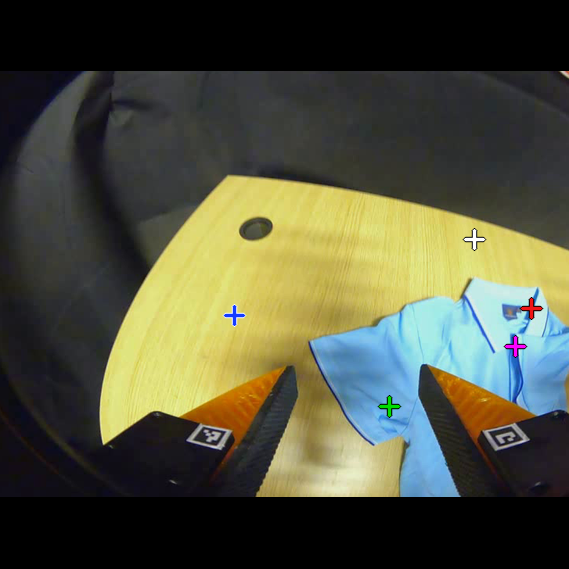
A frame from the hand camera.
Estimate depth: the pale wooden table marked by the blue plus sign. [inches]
13.4 in
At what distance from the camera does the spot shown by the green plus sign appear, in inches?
9.2 in
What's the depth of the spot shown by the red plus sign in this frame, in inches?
10.1 in
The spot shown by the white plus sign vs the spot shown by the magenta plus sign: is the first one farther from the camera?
Yes
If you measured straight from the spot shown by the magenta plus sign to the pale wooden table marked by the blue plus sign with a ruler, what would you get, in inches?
15.8 in
